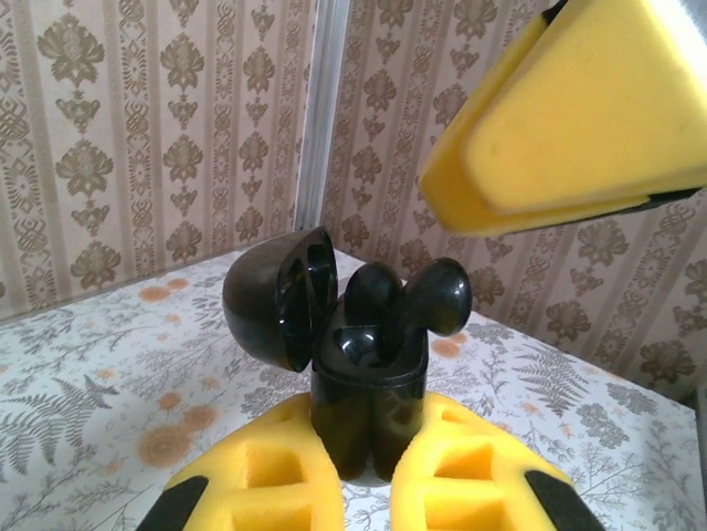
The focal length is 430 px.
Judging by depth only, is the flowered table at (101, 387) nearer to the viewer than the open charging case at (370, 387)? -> no
